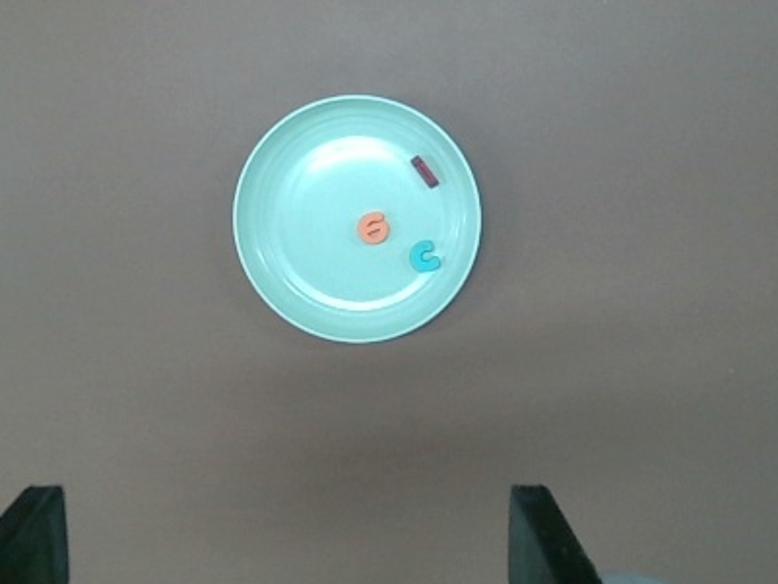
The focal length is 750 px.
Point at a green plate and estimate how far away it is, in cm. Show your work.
Position in the image: (334, 169)
Opposite edges: (270, 131), (444, 305)
Size in the image = sqrt((444 - 270)^2 + (305 - 131)^2) = 246 px
True size: about 19.5 cm
Distance from the camera = focal length * true size / size in the image = 750 * 19.5 / 246 = 59.5 cm
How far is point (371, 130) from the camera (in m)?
0.603
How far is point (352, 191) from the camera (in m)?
0.611
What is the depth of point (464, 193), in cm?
58.9
